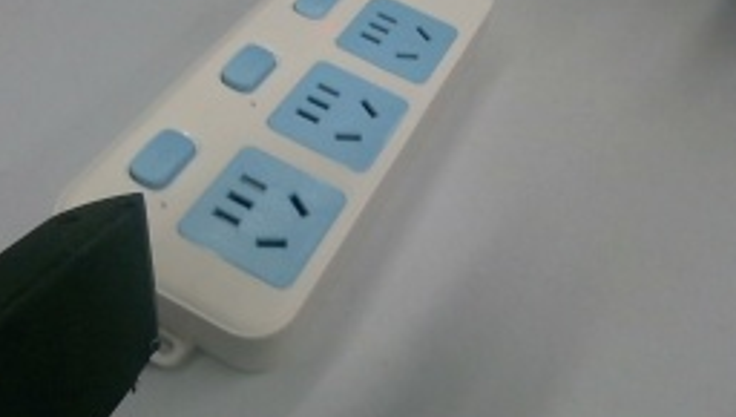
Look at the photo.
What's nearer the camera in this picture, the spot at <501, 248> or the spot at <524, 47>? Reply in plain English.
Should be the spot at <501, 248>.

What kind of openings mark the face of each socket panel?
Each panel has narrow, dark slots, some of them set at an angle.

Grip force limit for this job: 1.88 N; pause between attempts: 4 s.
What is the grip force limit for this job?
1.88 N

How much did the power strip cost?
Can't tell from the photo.

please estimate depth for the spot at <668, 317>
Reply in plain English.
8.0 in, roughly.

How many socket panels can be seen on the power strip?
Three socket panels can be seen.

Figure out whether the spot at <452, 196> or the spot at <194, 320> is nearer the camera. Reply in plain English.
the spot at <194, 320>

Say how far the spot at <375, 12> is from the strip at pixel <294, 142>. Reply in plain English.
Around 2.6 in.

